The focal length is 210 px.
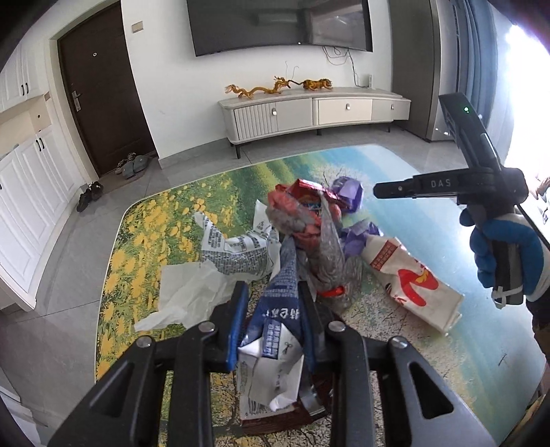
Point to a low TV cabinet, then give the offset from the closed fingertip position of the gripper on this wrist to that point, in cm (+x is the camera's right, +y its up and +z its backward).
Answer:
(309,113), offset (27.7, 91.0, -125.0)

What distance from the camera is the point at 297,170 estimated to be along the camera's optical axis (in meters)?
0.361

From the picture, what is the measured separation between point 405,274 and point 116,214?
162.5 centimetres

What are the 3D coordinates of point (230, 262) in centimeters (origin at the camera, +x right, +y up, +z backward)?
(-3.5, -2.6, -17.5)

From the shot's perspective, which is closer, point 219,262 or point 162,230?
point 219,262

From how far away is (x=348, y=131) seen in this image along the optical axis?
168.9 cm

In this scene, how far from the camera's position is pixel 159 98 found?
1.176 m

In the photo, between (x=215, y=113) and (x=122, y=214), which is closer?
(x=122, y=214)

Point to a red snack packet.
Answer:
(303, 196)

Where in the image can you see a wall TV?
(275, 24)

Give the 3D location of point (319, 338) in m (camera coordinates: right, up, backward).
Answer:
(0.018, -0.041, -0.072)

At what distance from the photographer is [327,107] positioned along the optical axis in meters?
1.378

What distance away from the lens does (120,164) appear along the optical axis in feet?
5.566

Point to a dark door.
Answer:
[100,92]

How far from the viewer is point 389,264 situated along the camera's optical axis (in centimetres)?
18.4

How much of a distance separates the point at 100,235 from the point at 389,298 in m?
1.552

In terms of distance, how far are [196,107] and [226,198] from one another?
1.431 m

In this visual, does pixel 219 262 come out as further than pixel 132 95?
No

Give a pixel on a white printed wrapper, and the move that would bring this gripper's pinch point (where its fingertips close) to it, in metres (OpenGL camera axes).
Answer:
(237,248), offset (-0.030, 0.020, -0.054)

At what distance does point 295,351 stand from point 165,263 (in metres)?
0.224

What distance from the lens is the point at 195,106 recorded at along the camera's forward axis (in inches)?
51.76

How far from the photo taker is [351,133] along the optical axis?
1.657 meters

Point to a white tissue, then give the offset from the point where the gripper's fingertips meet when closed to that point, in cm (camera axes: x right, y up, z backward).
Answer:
[185,292], offset (-7.8, -2.1, -4.4)
